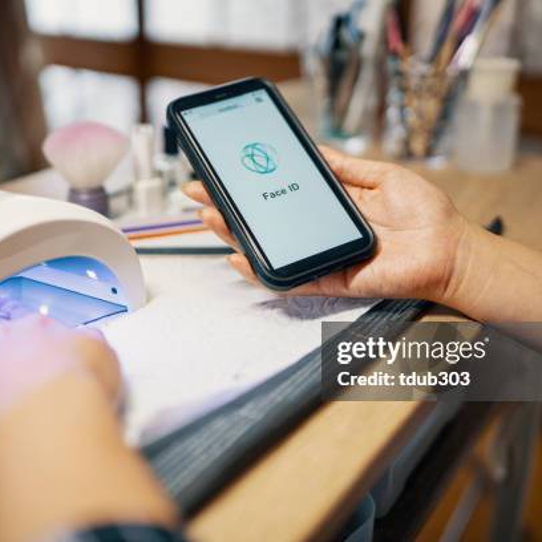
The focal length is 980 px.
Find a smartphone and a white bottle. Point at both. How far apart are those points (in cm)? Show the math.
Smartphone: at (269, 182), depth ≈ 64.8 cm
White bottle: at (489, 117), depth ≈ 96.5 cm
Gap in the image plane ≈ 24.2 cm
Depth gap = 96.5 − 64.8 = 31.7 cm
Distance = √(gap in the image plane² + depth gap²) = √(24.2² + 31.7²) = 39.9 cm
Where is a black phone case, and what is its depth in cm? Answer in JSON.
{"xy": [241, 227], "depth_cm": 62.3}
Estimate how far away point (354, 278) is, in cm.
64.2
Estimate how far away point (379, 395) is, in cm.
56.6
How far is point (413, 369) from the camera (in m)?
0.59
